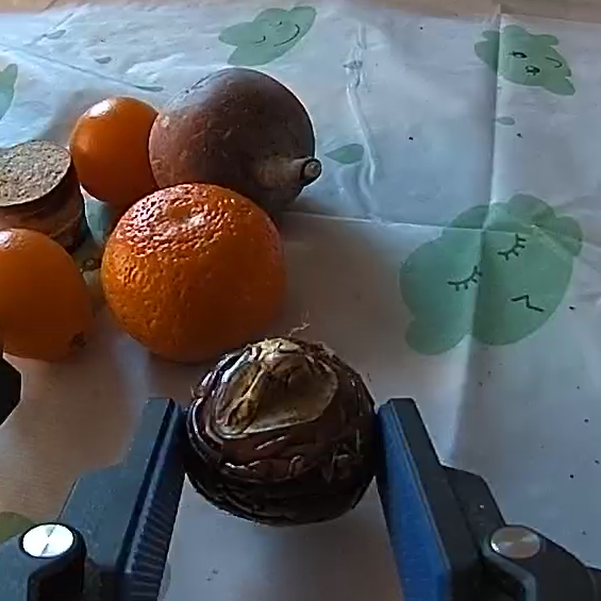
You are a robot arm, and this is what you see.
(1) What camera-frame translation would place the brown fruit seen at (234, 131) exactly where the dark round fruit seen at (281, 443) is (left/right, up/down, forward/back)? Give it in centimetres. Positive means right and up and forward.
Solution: (+1.2, -6.5, -7.1)
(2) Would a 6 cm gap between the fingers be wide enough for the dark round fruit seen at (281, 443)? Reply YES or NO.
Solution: YES
